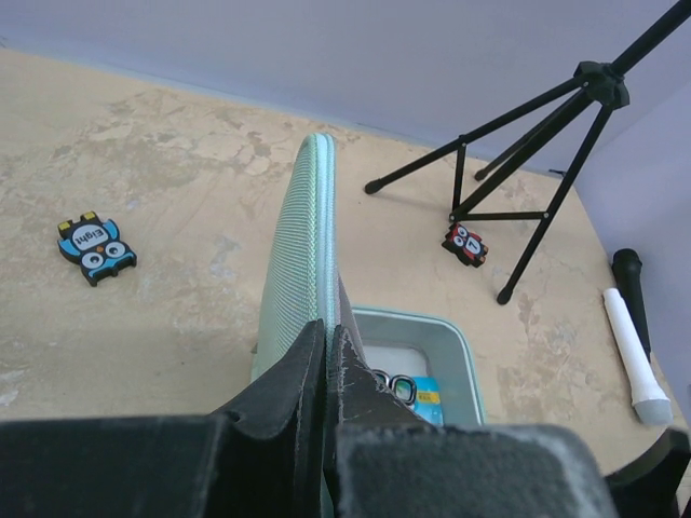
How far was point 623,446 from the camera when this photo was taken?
1.999ft

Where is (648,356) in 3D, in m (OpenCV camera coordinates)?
(0.494, 0.157, 0.694)

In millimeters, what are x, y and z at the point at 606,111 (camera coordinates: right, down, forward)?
(273, -162, 447)

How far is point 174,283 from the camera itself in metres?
0.45

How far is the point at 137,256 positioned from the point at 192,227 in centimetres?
7.0

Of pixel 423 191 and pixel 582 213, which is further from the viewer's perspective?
pixel 582 213

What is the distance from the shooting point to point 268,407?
0.253ft

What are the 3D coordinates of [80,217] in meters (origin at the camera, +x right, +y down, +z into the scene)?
(-0.278, -0.046, 0.426)

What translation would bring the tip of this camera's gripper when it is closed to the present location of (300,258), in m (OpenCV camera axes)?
(-0.013, -0.026, 0.021)

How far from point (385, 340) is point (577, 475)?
0.48 metres

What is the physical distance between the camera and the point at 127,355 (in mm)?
397

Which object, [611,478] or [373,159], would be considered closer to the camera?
[611,478]

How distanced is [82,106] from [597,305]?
2.781 ft

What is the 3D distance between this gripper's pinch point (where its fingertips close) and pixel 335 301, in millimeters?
12

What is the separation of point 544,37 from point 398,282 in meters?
0.44

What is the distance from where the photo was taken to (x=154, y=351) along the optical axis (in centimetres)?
40.8

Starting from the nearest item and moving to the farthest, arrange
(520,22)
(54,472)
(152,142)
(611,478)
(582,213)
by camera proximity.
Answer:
(54,472)
(611,478)
(152,142)
(520,22)
(582,213)

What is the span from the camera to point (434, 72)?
2.173 feet

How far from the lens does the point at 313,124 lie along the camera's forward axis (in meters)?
0.66

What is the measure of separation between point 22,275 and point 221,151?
0.887ft

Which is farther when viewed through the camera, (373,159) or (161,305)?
(373,159)

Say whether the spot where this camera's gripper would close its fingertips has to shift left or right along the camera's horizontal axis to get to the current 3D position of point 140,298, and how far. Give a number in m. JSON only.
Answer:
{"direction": "left", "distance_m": 0.207}

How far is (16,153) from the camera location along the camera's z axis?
1.455 ft

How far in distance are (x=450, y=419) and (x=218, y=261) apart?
1.044 ft

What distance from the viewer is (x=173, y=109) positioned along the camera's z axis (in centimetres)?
56.1

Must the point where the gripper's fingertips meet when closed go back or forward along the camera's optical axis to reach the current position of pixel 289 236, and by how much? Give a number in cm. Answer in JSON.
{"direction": "forward", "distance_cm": 3.8}

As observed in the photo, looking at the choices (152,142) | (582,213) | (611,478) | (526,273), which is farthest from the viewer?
(582,213)
